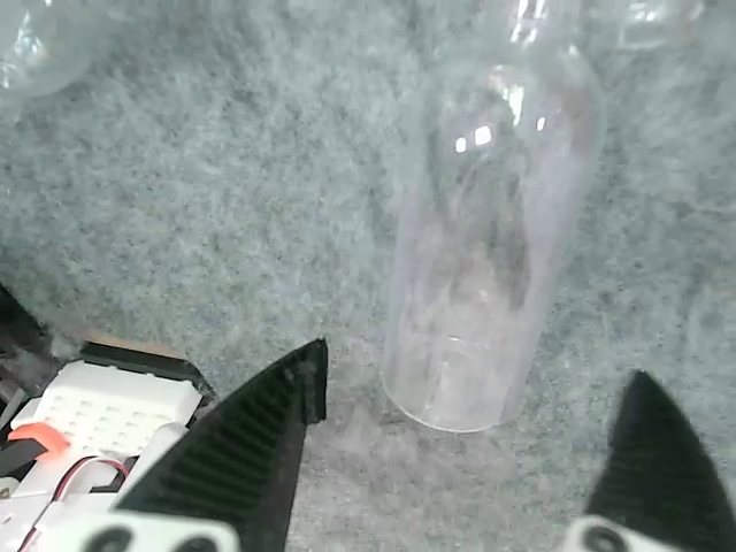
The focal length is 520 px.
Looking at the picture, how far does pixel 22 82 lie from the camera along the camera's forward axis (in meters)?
0.154

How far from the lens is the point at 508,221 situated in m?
0.160

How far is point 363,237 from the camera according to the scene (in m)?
0.170

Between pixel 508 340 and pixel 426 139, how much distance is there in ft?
0.266

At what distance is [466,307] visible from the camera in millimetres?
181

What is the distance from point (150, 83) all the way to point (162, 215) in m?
0.044

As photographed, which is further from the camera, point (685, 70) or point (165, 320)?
point (165, 320)

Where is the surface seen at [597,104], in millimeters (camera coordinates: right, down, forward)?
(61, -44, 137)

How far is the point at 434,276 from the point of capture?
175 millimetres

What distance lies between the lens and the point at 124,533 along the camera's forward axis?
0.072m

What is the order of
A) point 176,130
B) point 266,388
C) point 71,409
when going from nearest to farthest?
point 266,388 → point 176,130 → point 71,409

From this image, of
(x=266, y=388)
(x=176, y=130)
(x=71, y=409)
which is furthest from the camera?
(x=71, y=409)

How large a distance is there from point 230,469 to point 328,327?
0.341 ft

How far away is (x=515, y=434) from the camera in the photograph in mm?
214

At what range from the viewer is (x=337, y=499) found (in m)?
0.258

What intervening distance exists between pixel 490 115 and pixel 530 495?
0.175m

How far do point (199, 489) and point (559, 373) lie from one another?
0.476 ft

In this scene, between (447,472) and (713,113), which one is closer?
(713,113)

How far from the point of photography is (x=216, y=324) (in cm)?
20.1

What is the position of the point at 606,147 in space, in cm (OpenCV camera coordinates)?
(6.7, -3.4, 14.3)

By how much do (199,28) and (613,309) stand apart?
15.2 cm

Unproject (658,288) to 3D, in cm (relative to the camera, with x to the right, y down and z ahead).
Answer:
(9.4, 0.5, 16.7)
